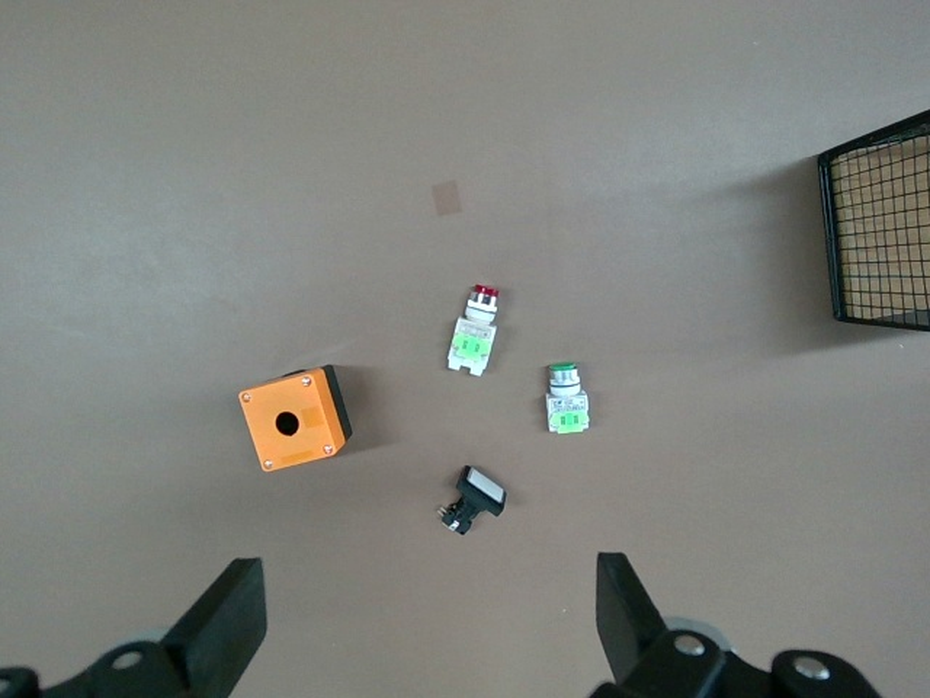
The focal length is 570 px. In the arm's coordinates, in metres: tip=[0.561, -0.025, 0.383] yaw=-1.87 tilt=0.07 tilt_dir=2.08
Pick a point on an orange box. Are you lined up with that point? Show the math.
Orange box: at (295, 413)
Spot straight below the gripper: (479, 366)
Error right in the image ≈ -0.162 m
Error up in the image ≈ -0.035 m
Image right, in the arm's axes = (cos(yaw), sin(yaw)) = (cos(-1.87), sin(-1.87)) = (-0.295, -0.956)
Image up, in the arm's axes = (-sin(yaw), cos(yaw)) = (0.956, -0.295)
Move = error right × image right + error up × image up = -0.162 × (-0.295, -0.956) + (-0.035) × (0.956, -0.295) = (0.014, 0.165) m
New position = tip + move = (0.561, -0.025) + (0.014, 0.165) = (0.575, 0.140) m
Length of the move = √(0.014² + 0.165²) = 0.166 m
Lined up (within 0.02 m)? 0.166 ≥ 0.02, so no
